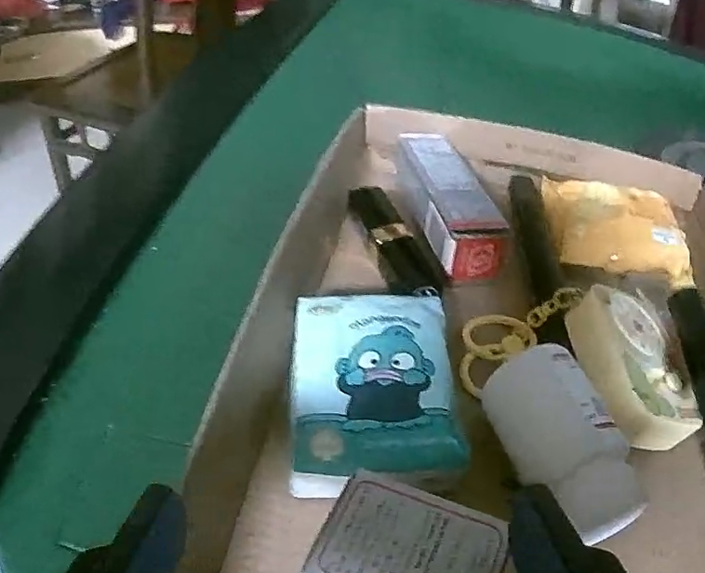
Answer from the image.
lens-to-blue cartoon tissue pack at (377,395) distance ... 7.2 inches
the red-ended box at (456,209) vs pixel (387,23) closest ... the red-ended box at (456,209)
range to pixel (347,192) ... 11.0 inches
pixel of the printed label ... (402,572)
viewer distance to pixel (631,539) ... 6.5 inches
